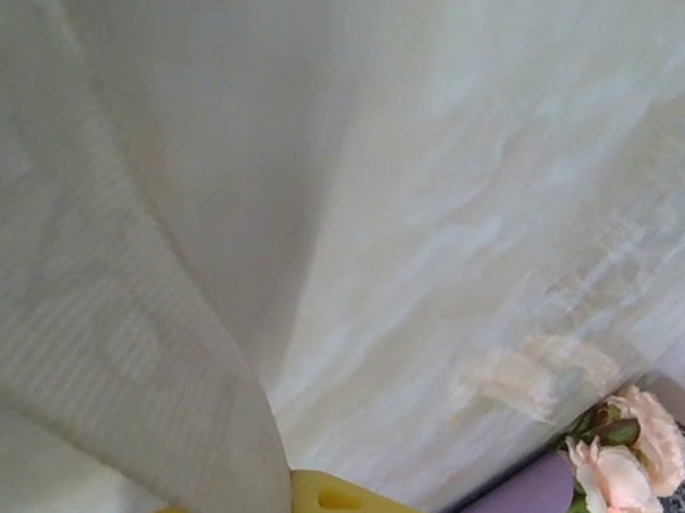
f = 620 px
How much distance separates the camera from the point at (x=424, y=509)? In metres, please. 0.298
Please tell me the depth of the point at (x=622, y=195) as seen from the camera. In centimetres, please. 15.7
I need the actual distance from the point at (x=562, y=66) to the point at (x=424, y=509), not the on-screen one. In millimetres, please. 249
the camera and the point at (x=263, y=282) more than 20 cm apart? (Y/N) N
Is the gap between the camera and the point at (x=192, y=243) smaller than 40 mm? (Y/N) N
